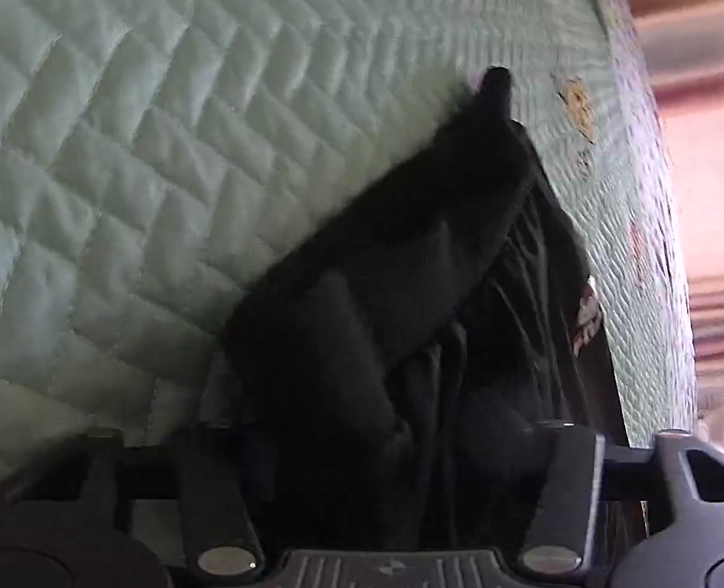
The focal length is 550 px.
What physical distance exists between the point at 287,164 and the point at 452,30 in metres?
0.153

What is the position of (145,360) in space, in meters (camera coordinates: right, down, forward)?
(-0.049, 0.015, 0.119)

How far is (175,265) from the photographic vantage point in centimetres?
12.5

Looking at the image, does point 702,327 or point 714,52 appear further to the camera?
point 702,327

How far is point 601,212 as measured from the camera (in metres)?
0.508

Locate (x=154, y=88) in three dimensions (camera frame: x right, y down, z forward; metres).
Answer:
(-0.050, -0.048, 0.118)

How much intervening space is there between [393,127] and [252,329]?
102mm

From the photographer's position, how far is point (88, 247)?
105 mm

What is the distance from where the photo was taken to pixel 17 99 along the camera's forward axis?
8.9 centimetres

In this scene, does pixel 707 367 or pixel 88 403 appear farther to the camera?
pixel 707 367

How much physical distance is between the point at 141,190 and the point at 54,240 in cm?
2.5

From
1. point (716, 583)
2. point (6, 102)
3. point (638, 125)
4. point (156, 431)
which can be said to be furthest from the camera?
point (638, 125)

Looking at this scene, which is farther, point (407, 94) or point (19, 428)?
point (407, 94)

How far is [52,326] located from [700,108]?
2.423 metres

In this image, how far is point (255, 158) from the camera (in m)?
0.145

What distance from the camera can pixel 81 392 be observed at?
0.345ft

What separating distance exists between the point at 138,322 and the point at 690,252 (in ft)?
8.608

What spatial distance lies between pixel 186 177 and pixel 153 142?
13 millimetres

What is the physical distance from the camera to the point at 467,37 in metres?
0.270

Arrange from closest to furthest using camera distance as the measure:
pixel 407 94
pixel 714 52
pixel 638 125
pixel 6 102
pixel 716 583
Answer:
pixel 716 583, pixel 6 102, pixel 407 94, pixel 638 125, pixel 714 52

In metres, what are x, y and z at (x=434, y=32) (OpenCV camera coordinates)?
(0.033, -0.123, 0.238)

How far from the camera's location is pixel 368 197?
0.183 m

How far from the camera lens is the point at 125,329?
11.4 centimetres
